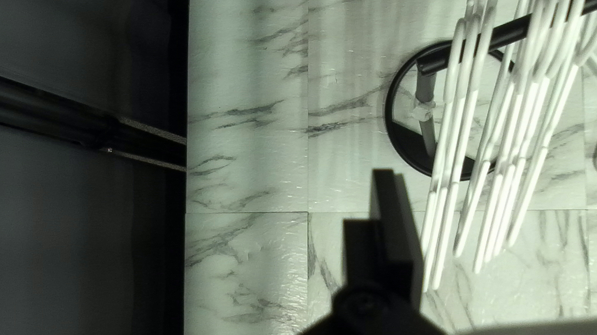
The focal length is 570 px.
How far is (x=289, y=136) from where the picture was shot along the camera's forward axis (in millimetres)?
712

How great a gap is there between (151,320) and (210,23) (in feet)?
1.40

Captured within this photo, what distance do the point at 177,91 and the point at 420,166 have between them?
1.417ft

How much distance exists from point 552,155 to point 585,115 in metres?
0.06

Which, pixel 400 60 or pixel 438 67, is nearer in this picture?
pixel 438 67

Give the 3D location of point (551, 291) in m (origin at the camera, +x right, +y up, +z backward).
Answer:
(0.271, -0.133, -0.611)

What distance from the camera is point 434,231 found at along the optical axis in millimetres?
417

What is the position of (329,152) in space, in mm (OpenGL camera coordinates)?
(38, 17, -696)

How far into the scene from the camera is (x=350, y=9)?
712 millimetres

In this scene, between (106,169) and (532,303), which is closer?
(532,303)

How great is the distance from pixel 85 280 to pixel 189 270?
12.5cm

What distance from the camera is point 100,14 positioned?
0.78 metres

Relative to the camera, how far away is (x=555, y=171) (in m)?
0.62

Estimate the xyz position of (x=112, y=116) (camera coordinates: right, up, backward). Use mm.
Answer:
(-240, 65, -776)

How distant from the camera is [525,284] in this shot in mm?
619

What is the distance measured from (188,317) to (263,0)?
0.40 m

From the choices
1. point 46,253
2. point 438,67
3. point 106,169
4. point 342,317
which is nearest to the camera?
point 342,317

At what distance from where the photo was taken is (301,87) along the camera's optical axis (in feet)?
2.35

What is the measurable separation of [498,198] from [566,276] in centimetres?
26.0

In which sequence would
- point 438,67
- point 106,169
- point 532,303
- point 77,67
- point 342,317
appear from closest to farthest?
point 342,317
point 438,67
point 532,303
point 77,67
point 106,169

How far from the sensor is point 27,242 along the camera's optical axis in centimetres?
63.5

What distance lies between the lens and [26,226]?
634 millimetres

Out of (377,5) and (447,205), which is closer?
(447,205)
